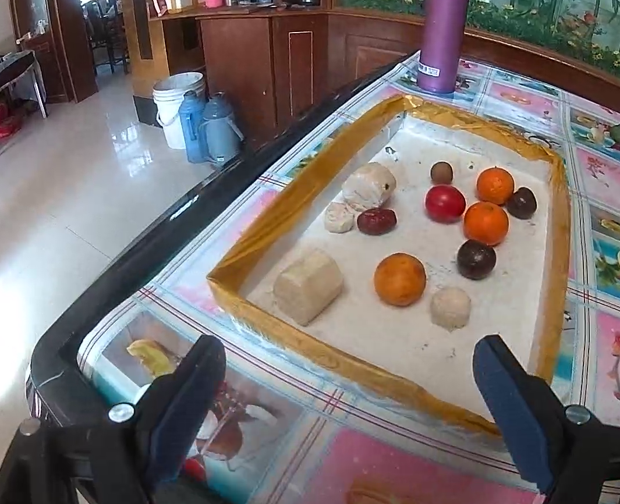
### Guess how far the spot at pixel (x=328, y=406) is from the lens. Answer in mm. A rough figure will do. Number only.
175

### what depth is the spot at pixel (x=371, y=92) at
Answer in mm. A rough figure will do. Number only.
454

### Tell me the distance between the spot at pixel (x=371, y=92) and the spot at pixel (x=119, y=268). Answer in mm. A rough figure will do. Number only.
386

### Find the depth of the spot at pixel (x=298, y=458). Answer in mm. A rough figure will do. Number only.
154

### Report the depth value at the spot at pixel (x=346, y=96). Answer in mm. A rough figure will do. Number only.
440

